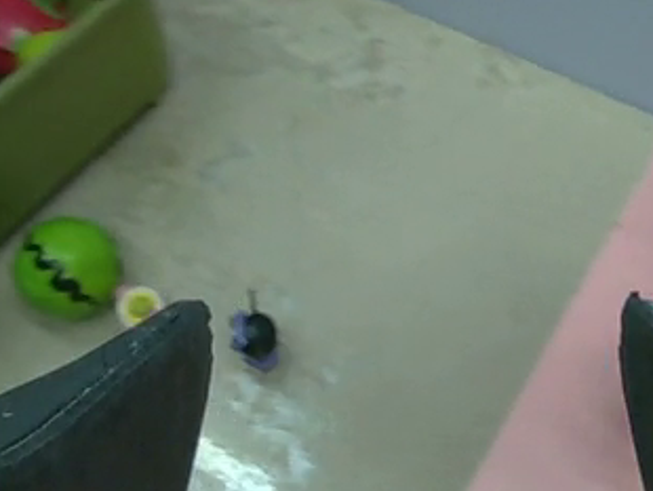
**What's the z-distance of the spot at (x=418, y=266) from the camera? Roughly is fine.**
Approximately 0.72 m.

**dist the spot at (x=466, y=363) to the spot at (x=418, y=266)? Roughly is fine.**
Best guess: 0.10 m.

**quick q: the spot at (x=342, y=445) farther from cam than the spot at (x=234, y=91)? Return a boolean.**
false

**From the camera, how far is the spot at (x=637, y=106)? Roughly is fine.**
Close to 0.79 m.

**How far back from the lens is the spot at (x=369, y=405)? Roughly is fine.**
It's about 0.66 m away.

**How far does the spot at (x=643, y=473) lie from the point of view of this shot? Roughly is fine.**
Close to 0.13 m.

**How far would I have to move to get from the spot at (x=342, y=445) to the spot at (x=369, y=405) in a straight line? Roughly is fine.**
Just about 0.04 m.

